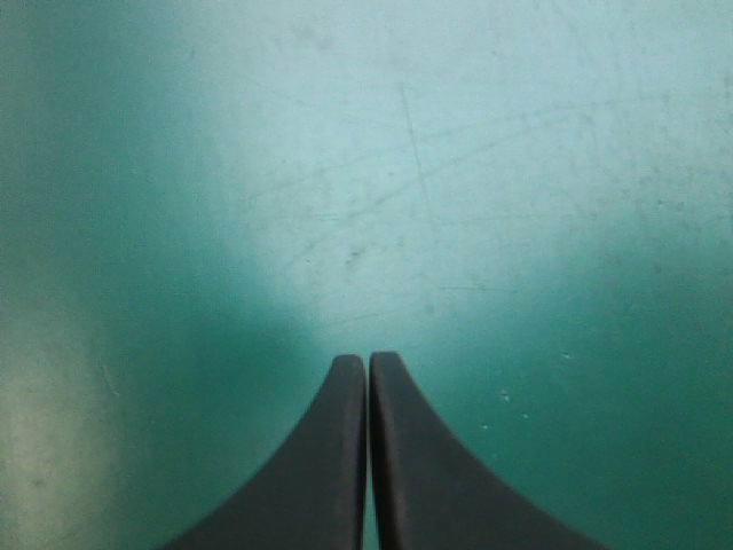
### Which is nearest the camera out of pixel (677, 207) and pixel (186, 249)?
pixel (186, 249)

### Depth to pixel (722, 69), please. Measure in centimetres.
25.1 centimetres

### Please verify whether the lens is less than 30 centimetres from pixel (108, 243).
yes

### How much distance separates the camera from pixel (662, 421)? Measure in centimetres.
23.3 centimetres

### the depth at pixel (440, 55)? Measure in centimetres.
22.2 centimetres

### Range to pixel (41, 148)? Measure in centimetres.
18.7 centimetres

### how far is pixel (41, 148) from pixel (662, 421) in real life
Measure in centimetres.
25.4 centimetres

